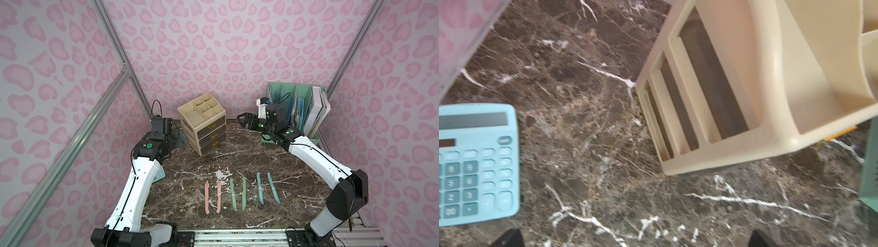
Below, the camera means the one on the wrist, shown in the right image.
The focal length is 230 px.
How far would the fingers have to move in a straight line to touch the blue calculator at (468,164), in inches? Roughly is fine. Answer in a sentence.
The blue calculator at (468,164) lies roughly 12 inches from the fingertips.
